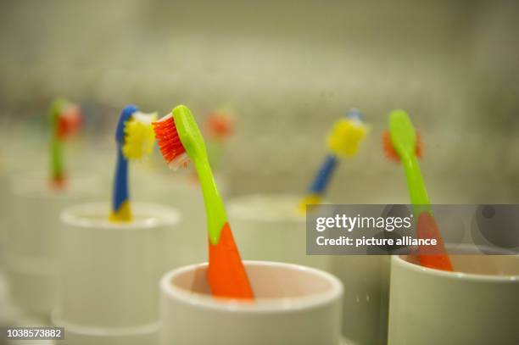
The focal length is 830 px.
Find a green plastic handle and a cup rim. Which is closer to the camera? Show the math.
Green plastic handle: at (202, 171), depth ≈ 36.9 cm
Cup rim: at (257, 304), depth ≈ 31.8 cm
Comparison: 31.8 < 36.9
Answer: cup rim
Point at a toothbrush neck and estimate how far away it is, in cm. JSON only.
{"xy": [210, 199], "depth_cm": 36.5}
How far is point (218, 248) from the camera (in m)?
0.36
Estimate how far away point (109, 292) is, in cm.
42.6
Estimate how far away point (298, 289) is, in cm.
36.4
